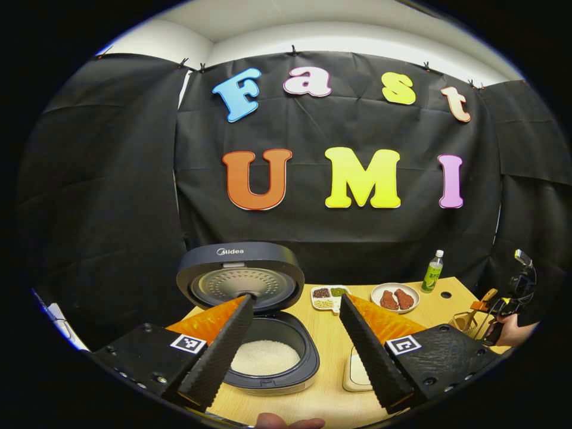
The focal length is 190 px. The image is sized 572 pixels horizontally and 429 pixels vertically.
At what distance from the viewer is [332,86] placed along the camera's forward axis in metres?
0.674

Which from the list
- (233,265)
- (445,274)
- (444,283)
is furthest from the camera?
(445,274)

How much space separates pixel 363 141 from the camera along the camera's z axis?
0.709 metres

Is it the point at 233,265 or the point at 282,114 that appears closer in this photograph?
the point at 233,265

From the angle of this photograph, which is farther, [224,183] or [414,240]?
[224,183]

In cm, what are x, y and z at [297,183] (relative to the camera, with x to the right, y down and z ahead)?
(4.6, -15.2, 80.2)

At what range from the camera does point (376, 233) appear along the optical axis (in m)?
0.751

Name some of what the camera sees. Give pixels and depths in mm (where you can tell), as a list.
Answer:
- pale container (357,372)
- chopstick holder (468,322)
- rice cooker (269,357): 326 mm
- table (335,345): 363 mm

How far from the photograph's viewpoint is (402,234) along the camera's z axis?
2.337ft

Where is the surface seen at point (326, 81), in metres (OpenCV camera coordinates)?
(0.167, -0.707, 0.667)

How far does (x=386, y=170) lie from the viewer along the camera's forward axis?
2.293 feet

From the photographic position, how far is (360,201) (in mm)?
756

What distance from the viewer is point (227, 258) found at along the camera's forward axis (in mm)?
234

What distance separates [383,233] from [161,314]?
117.0cm

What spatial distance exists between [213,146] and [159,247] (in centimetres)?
60.6

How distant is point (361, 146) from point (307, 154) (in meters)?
0.241

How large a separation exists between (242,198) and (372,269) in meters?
0.707

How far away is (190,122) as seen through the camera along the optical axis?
791 mm
